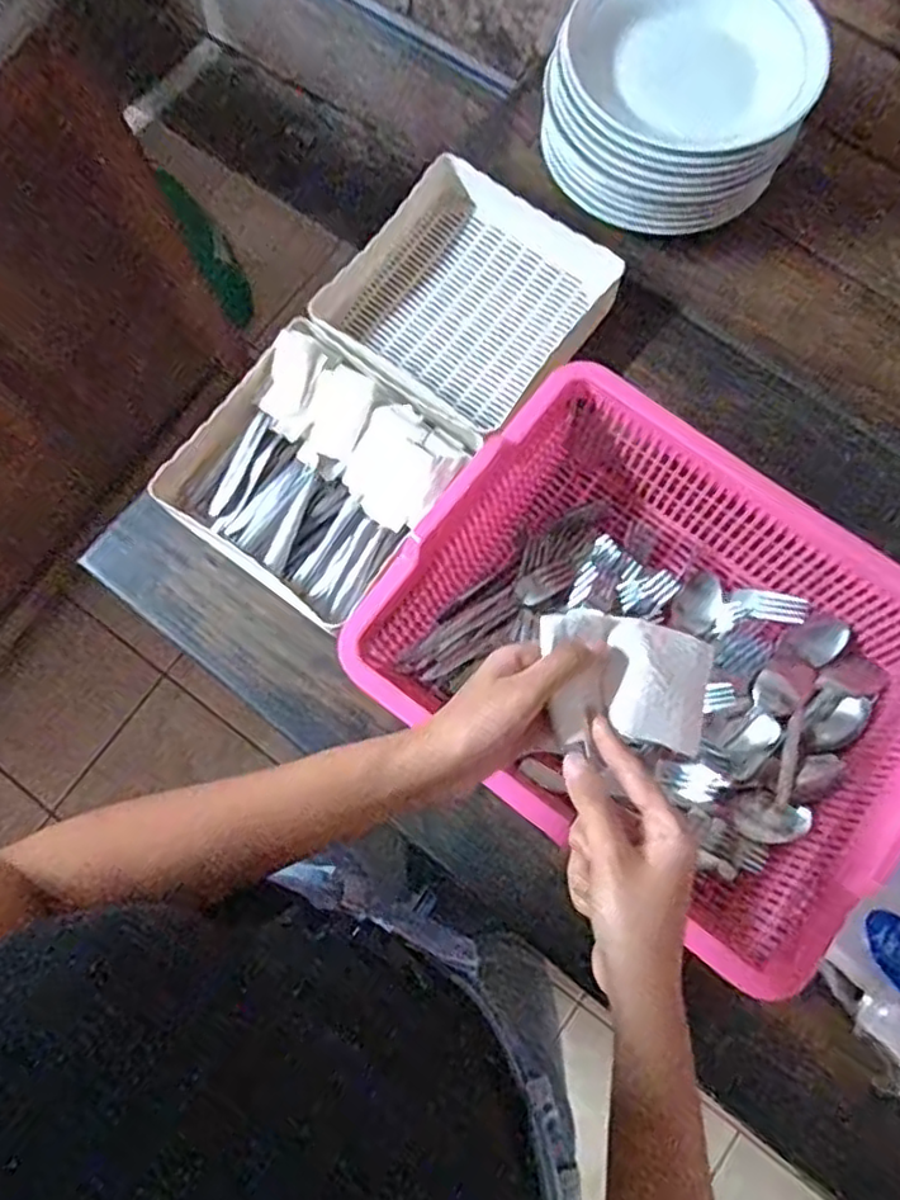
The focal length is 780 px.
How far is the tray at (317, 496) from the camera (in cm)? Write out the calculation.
Edges: (392, 365), (236, 566)
Actual span ≈ 22.1 cm
Span in pixels = sqrt((392 - 236)^2 + (566 - 365)^2) = 254 px
Depth = focal length * actual span / span in pixels = 780 * 22.1 / 254 = 67.9 cm
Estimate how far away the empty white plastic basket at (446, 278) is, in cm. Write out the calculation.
Edges: (378, 229), (568, 361)
Actual span ≈ 21.7 cm
Span in pixels = sqrt((568 - 378)^2 + (361 - 229)^2) = 231 px
Depth = focal length * actual span / span in pixels = 780 * 21.7 / 231 = 73.3 cm
